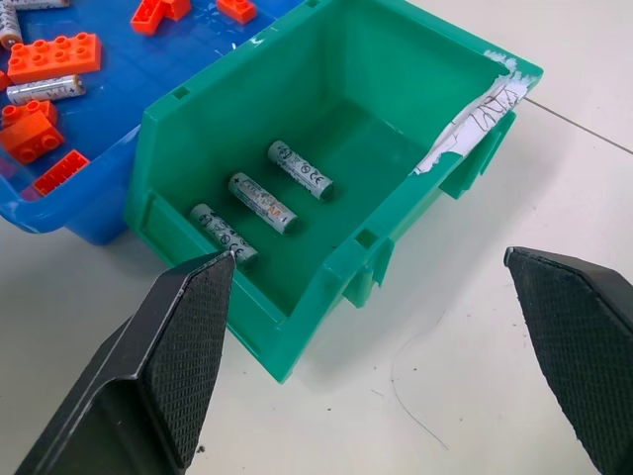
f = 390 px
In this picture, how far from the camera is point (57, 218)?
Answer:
0.177m
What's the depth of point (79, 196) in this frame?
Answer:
0.178m
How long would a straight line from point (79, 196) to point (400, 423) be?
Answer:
0.184m
